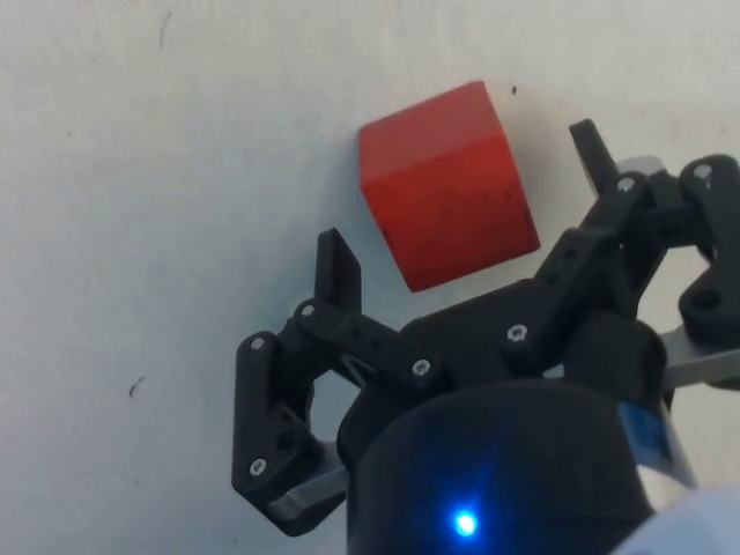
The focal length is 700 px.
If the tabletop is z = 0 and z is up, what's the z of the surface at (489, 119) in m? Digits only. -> 0.038
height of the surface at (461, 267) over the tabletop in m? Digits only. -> 0.050
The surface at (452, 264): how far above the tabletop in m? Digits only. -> 0.049
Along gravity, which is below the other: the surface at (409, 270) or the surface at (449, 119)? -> surface at (449, 119)
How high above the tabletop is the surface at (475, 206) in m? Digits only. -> 0.049
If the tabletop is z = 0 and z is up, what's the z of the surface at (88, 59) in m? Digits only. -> 0.000
